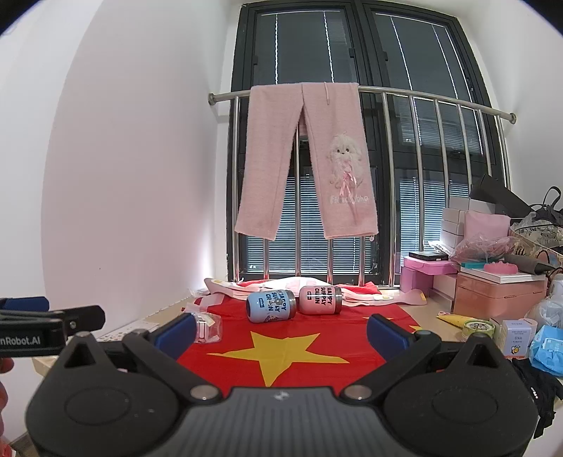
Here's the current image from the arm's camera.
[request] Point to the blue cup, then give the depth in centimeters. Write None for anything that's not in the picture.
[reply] (271,305), 63.6 cm
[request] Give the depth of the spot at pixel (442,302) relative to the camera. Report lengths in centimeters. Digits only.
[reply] 72.6
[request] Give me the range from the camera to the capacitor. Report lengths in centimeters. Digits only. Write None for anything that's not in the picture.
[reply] None
